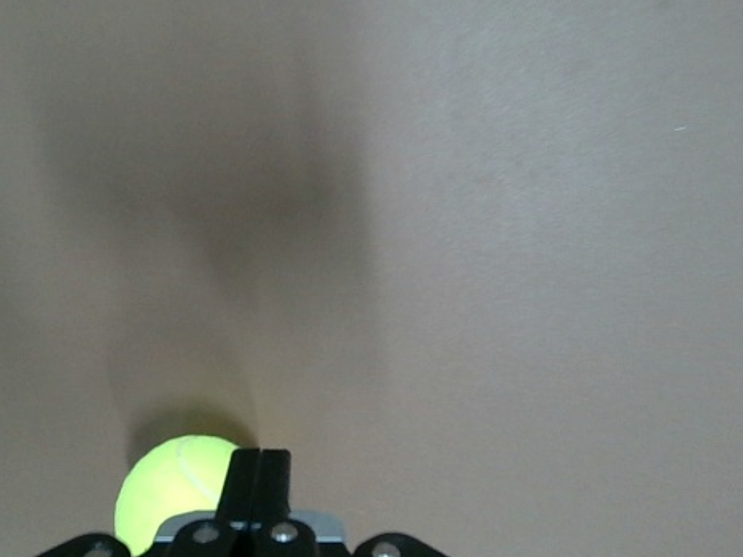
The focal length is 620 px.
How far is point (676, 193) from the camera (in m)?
0.240
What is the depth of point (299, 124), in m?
0.250
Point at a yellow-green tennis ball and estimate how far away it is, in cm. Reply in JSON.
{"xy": [177, 479], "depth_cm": 25.6}
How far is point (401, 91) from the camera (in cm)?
24.3
